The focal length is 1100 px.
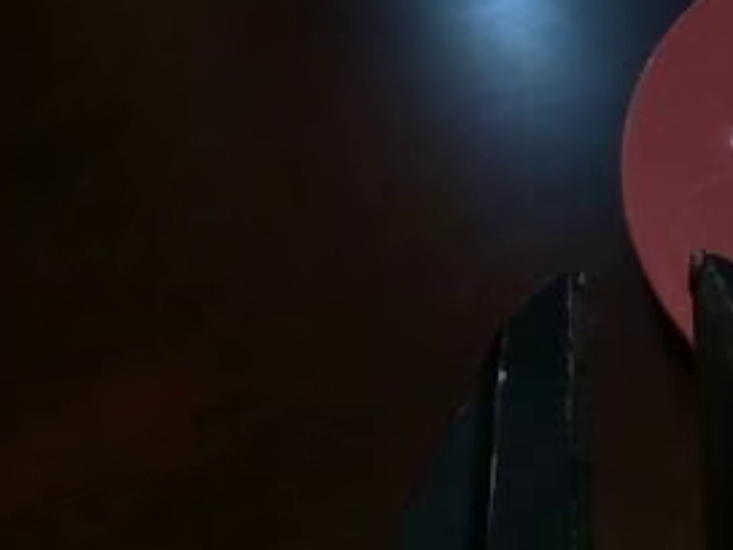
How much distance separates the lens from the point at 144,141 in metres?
0.353

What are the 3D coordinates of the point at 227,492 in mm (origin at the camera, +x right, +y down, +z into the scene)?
(-29, 47, 256)

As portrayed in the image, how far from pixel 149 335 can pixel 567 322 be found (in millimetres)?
213

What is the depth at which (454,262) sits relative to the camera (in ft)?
0.915

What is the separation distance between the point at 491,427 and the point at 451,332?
0.597 ft

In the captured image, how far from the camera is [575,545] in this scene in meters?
0.074

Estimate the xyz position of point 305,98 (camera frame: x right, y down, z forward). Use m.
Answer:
(-0.018, -0.055, 0.345)

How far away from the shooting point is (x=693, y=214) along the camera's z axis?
24.9 cm

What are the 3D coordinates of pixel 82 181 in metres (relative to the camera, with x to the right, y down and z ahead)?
(-0.084, -0.029, 0.348)

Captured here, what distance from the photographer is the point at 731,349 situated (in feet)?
0.295

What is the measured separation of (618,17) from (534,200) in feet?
0.266

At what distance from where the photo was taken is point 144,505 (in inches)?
10.23

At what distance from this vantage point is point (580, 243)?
27.0 cm

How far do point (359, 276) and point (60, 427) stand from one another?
7.9cm

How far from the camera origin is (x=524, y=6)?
13.74 inches

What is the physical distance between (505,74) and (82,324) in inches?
5.37

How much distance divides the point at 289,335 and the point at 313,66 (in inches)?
4.44

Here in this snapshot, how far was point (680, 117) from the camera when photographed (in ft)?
0.879
